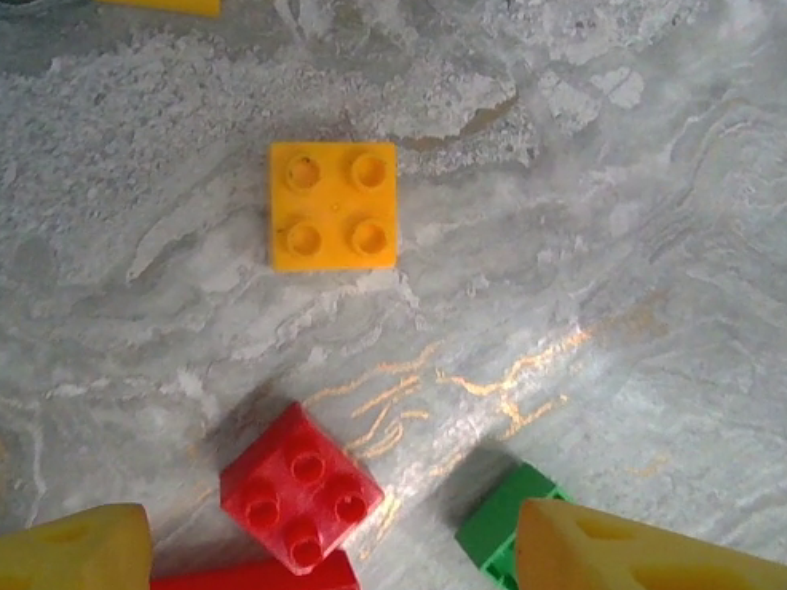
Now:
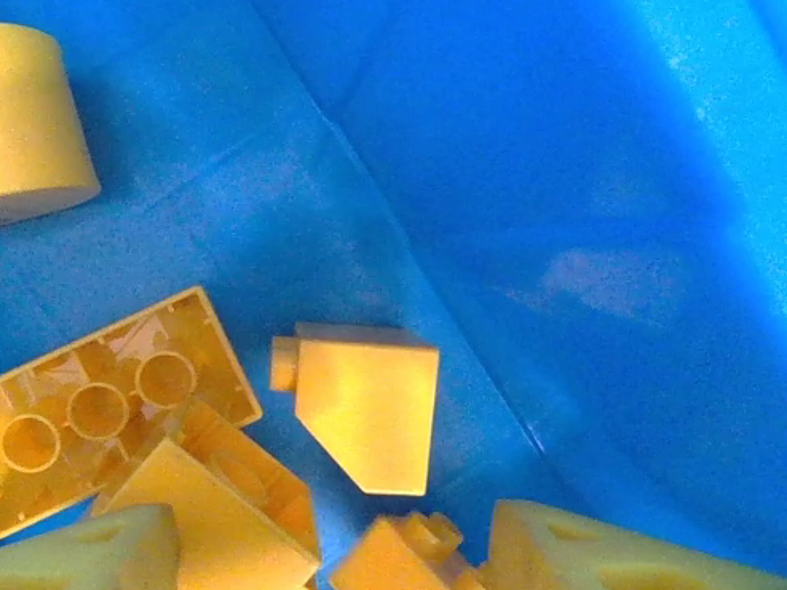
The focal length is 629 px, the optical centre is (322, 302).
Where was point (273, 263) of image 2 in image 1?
out of view
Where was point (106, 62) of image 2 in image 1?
out of view
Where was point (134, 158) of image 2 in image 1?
out of view
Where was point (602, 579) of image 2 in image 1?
on the gripper
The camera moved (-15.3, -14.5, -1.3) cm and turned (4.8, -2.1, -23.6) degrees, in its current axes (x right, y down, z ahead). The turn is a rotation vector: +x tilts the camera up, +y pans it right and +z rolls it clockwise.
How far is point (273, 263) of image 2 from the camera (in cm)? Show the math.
Same point in image 1: out of view, so can't triangulate
Estimated depth ≈ 15.6 cm
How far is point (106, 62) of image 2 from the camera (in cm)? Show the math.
Same point in image 1: out of view, so can't triangulate
Estimated depth ≈ 14.8 cm
